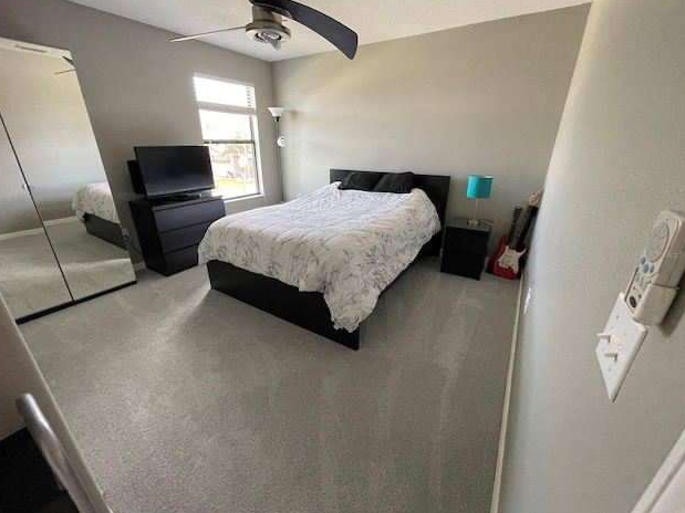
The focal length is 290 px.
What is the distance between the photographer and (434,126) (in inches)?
133

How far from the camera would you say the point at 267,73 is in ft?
14.1

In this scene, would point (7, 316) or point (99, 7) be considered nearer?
point (7, 316)

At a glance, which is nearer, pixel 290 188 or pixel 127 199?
pixel 127 199

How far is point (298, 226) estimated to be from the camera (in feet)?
7.80

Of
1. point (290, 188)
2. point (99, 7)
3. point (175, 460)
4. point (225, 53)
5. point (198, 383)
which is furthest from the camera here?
point (290, 188)

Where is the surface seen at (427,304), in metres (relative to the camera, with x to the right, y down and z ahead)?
(0.77, 0.43, 2.60)

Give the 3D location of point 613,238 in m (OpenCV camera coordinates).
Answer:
(0.55, -0.04, 0.59)

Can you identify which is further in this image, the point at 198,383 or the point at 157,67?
the point at 157,67

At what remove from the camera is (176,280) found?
309cm

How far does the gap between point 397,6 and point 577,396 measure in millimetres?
3139

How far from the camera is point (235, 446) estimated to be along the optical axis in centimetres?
142

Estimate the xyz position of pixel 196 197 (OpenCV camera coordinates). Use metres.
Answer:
(-1.71, -0.69, 3.36)

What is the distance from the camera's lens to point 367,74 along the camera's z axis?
3604 mm

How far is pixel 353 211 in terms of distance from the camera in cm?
287

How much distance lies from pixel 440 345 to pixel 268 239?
1499 millimetres

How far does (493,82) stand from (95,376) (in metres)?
4.19

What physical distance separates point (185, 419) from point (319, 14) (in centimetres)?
242

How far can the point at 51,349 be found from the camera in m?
2.04

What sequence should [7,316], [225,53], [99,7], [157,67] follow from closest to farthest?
1. [7,316]
2. [99,7]
3. [157,67]
4. [225,53]

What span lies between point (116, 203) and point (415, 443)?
3.48 metres

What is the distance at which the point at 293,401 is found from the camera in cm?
164

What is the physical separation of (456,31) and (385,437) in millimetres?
3739
